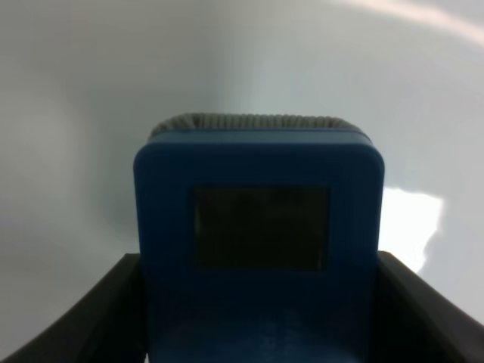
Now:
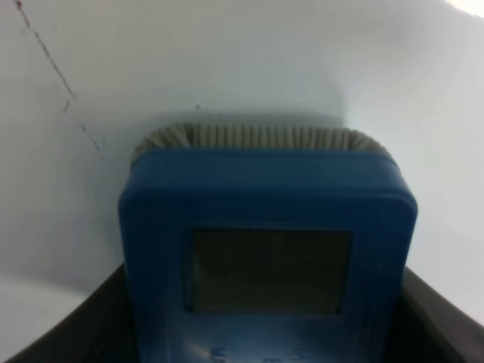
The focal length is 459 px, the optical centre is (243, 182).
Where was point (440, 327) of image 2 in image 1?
on the gripper
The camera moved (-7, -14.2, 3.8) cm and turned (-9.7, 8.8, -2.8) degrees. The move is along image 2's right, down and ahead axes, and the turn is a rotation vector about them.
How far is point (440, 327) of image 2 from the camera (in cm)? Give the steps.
Same point in image 1: it moves with the camera, so can't triangulate
Depth ≈ 8.3 cm
